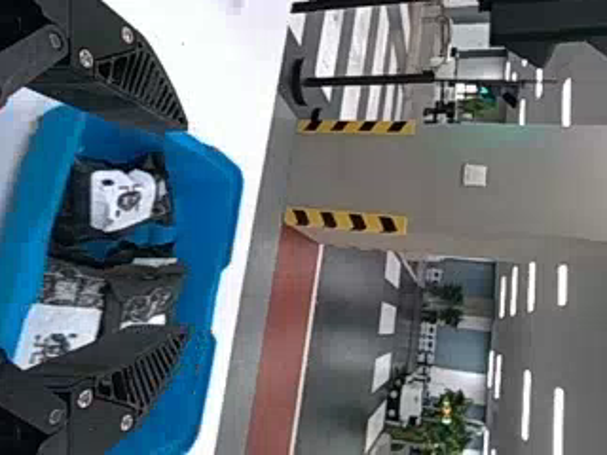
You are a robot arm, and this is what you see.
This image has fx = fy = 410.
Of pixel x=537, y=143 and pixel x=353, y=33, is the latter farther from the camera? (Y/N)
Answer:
Y
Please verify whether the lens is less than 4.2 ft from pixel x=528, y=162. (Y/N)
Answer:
N
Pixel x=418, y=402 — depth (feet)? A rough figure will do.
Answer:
In this image, the depth of pixel x=418, y=402 is roughly 28 ft.
